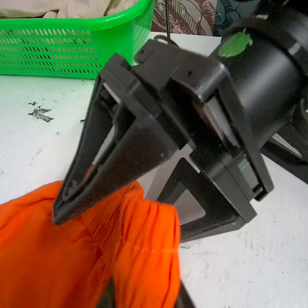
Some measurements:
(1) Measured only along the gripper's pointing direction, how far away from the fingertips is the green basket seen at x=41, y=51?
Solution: 298mm
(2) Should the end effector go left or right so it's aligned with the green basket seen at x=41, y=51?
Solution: Left
